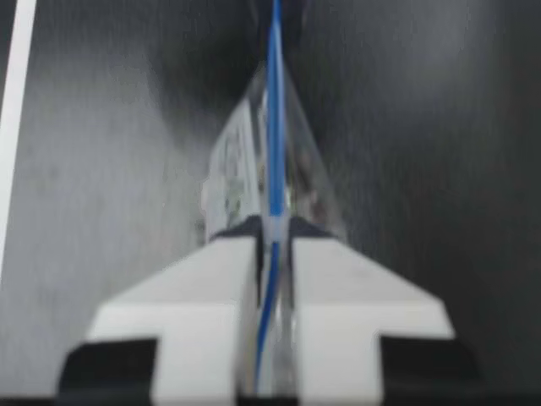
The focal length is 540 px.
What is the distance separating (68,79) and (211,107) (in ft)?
0.27

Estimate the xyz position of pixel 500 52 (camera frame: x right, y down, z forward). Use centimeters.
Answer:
(13.9, -9.5, 32.2)

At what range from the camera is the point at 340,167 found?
0.30 meters

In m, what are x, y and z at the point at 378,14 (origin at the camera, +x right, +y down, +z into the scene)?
(0.066, -0.117, 0.321)

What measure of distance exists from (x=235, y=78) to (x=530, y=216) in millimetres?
184

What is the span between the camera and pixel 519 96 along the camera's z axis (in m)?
0.32

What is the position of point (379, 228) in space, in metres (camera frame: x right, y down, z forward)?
(0.061, 0.010, 0.296)

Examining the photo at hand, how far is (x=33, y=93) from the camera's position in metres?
0.30

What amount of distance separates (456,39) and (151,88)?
0.18 meters

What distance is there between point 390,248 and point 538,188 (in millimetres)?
95

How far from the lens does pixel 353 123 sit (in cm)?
30.6

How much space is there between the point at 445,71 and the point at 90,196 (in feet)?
0.71

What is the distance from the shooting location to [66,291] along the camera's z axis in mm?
278

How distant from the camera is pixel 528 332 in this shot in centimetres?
29.1

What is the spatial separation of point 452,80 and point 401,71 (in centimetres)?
3.1

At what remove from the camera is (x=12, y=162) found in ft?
0.95

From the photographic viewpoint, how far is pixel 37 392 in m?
0.27

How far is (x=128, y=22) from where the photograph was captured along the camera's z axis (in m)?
0.31
